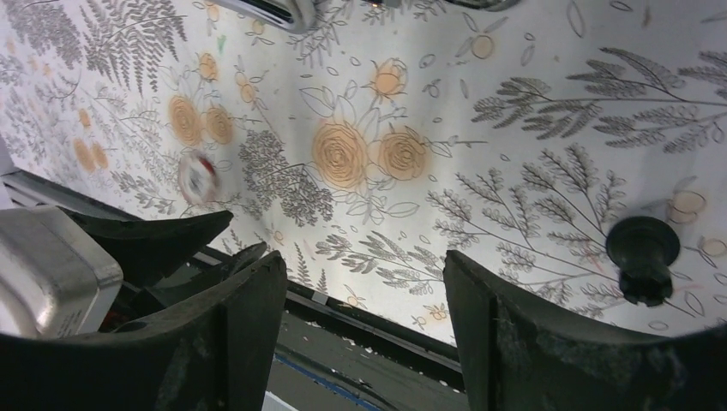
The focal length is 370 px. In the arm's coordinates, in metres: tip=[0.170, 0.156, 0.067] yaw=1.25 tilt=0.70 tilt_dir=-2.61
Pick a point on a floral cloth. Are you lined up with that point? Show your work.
Floral cloth: at (432, 128)
Going straight down, the gripper lands at: (430, 201)
Error right in the picture: about -0.001 m
Error up in the picture: about 0.039 m
Picture right, in the arm's axes = (cos(yaw), sin(yaw)) = (cos(1.25), sin(1.25)) = (0.315, 0.949)
Picture up, in the arm's axes = (-sin(yaw), cos(yaw)) = (-0.949, 0.315)
Move = error right * picture right + error up * picture up = -0.001 * (0.315, 0.949) + 0.039 * (-0.949, 0.315) = (-0.037, 0.011) m
Goal = tip + move = (0.170, 0.156) + (-0.037, 0.011) = (0.133, 0.167) m
Length of the move = sqrt((-0.037)^2 + 0.011^2) = 0.039 m
Lined up (within 0.02 m)? 0.039 >= 0.02, so no
